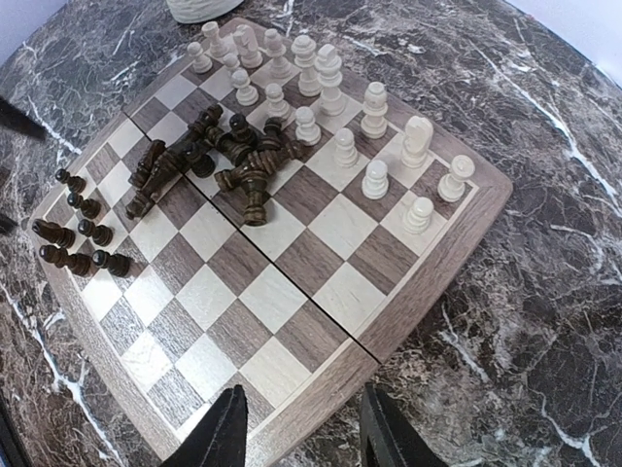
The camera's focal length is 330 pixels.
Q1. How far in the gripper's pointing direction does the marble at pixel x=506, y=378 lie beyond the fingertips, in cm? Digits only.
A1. 5.5

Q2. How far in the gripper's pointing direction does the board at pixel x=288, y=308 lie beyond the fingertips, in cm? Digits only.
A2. 8.6

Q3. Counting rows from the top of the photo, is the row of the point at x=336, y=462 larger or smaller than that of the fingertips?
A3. Larger

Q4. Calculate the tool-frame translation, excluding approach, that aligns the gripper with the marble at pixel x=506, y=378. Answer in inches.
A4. 5.2 to the right / 2.8 down

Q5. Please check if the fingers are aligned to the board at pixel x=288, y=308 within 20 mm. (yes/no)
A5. No

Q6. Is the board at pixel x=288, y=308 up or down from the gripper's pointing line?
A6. down

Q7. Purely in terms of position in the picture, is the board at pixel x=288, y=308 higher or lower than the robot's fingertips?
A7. Higher

